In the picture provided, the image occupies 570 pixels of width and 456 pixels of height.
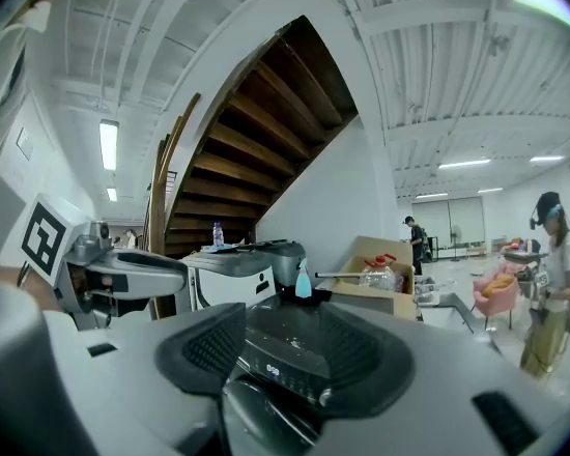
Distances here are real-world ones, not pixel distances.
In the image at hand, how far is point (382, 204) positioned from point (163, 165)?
2391 mm

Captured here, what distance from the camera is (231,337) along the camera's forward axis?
3.64 inches

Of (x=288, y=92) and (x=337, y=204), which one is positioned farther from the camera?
(x=337, y=204)

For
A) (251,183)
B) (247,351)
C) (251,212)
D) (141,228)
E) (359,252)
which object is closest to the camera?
(247,351)

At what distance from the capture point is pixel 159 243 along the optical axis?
54.50 inches

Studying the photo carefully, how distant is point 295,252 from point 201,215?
1.217 m

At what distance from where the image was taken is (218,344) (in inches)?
3.10

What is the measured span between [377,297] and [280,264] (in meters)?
0.930

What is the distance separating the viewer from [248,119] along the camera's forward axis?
1058 mm

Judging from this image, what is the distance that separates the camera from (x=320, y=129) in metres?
1.544

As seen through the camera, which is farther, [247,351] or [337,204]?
[337,204]

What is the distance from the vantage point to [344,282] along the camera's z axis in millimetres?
1001

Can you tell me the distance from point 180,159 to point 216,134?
1133mm

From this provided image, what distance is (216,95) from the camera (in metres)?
0.854

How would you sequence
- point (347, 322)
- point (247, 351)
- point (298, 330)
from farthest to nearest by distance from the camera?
point (298, 330), point (247, 351), point (347, 322)

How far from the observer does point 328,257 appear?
70.69 inches

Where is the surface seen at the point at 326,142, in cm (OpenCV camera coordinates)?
(49.8, -100.4, 167.9)

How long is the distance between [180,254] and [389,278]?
2.242m

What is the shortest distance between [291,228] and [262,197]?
0.564m

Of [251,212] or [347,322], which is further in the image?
[251,212]

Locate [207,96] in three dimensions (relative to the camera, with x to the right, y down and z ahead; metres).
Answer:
(-0.630, -1.080, 0.977)

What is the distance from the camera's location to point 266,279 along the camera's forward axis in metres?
1.042

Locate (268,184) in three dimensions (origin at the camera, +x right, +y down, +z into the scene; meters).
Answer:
(-0.192, -0.516, 1.830)
